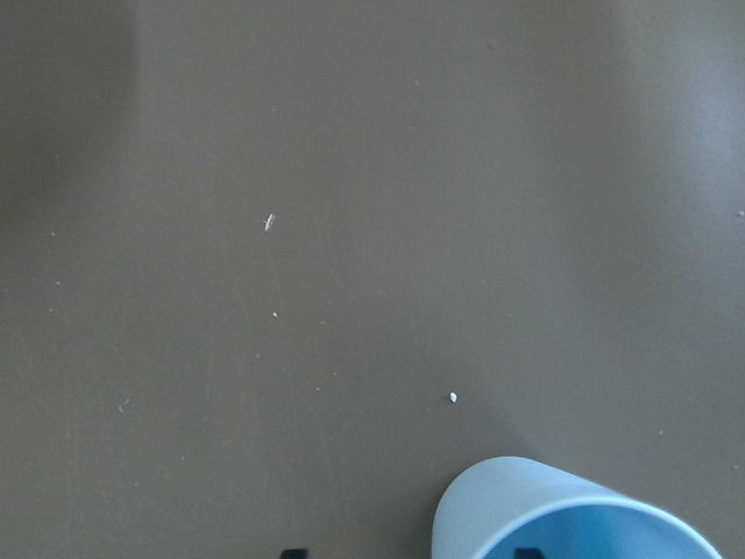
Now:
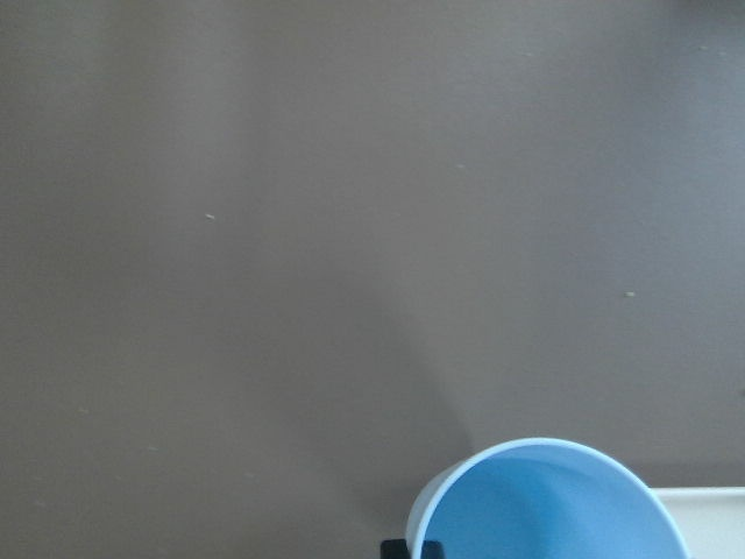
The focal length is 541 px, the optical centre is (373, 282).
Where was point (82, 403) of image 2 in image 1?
out of view
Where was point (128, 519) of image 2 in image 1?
out of view
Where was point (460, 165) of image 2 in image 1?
out of view
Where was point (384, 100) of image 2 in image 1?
out of view
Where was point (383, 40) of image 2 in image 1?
out of view
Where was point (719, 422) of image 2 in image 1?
out of view
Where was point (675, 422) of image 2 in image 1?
out of view
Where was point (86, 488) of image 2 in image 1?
out of view
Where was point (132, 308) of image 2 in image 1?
out of view
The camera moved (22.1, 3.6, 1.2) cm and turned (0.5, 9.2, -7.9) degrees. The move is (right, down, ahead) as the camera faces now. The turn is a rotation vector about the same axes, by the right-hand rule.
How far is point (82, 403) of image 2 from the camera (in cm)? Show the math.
Same point in image 1: out of view, so can't triangulate
Depth ≈ 21.9 cm
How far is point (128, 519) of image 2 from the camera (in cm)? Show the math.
Same point in image 1: out of view, so can't triangulate
Depth ≈ 21.8 cm
